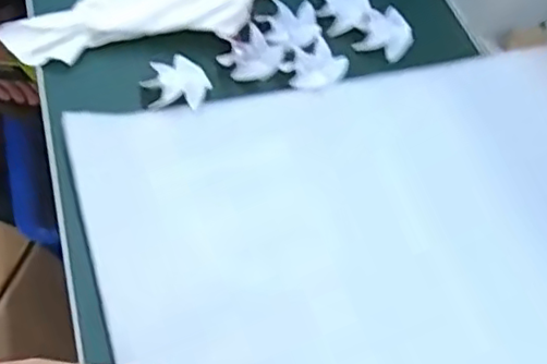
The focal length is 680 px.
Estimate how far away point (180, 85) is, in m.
0.415
